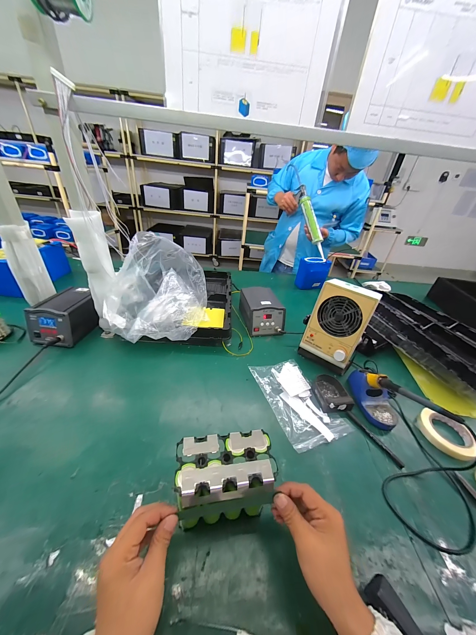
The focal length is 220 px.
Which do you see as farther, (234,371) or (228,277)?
(228,277)

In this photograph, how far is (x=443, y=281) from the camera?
1.045 metres

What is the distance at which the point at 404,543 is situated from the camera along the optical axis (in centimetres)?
35.2

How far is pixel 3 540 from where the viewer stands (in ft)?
1.033

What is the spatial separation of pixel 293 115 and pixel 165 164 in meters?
2.406

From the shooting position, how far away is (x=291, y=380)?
23.68 inches

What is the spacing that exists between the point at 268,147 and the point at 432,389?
2.451 meters

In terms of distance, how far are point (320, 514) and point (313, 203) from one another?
1.207 metres

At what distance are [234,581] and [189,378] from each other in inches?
14.71

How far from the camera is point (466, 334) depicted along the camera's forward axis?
0.810 metres

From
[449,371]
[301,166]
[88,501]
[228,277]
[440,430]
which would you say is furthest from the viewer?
[301,166]

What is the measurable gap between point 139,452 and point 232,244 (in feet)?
8.321

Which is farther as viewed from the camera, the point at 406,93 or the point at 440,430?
the point at 440,430

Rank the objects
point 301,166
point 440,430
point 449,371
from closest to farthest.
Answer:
point 440,430
point 449,371
point 301,166

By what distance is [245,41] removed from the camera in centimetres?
38.4

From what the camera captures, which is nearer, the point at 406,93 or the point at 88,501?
the point at 88,501

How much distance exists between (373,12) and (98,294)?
2.649 ft

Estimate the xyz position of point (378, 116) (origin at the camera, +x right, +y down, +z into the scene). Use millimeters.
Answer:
(272, -389, 428)

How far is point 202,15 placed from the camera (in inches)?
14.53

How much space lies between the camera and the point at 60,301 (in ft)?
2.185

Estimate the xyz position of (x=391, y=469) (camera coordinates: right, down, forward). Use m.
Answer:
(0.312, 0.307, 0.447)

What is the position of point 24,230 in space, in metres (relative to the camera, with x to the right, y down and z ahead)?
(-0.574, -0.235, 0.593)

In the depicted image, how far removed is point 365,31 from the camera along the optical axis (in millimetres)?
373
